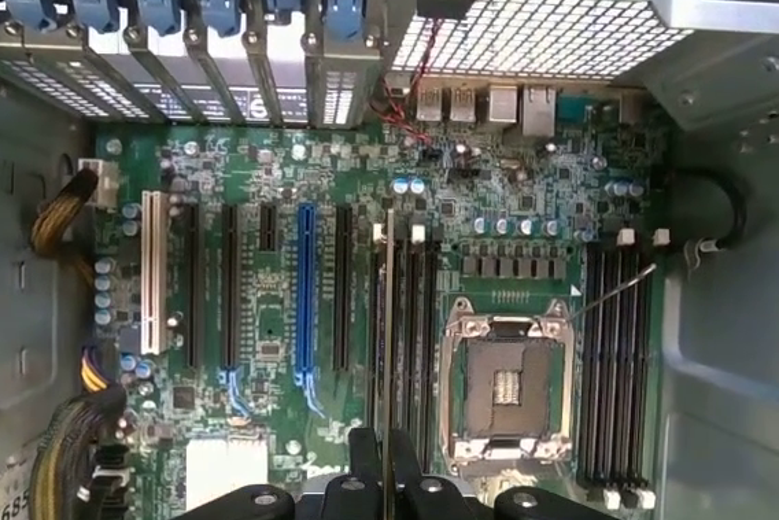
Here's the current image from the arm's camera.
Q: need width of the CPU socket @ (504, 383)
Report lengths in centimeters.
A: 7.8 centimeters wide.
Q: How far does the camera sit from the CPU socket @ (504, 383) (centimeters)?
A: Its depth is about 30.8 centimeters.
